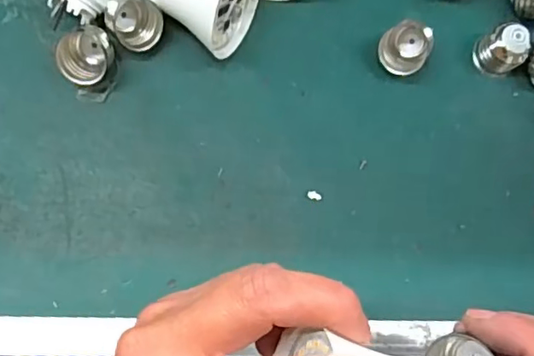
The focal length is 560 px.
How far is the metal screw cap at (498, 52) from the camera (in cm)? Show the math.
Edge pixels: (473, 48), (531, 48)
Real span: about 3.3 cm
Span in the image = 531 - 473 = 58 px
Depth = focal length * real span / span in the image = 560 * 3.3 / 58 = 31.9 cm
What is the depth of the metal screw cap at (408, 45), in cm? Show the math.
Edge pixels: (405, 19), (405, 77)
Real span: about 3.3 cm
Span in the image = 77 - 19 = 58 px
Depth = focal length * real span / span in the image = 560 * 3.3 / 58 = 31.9 cm
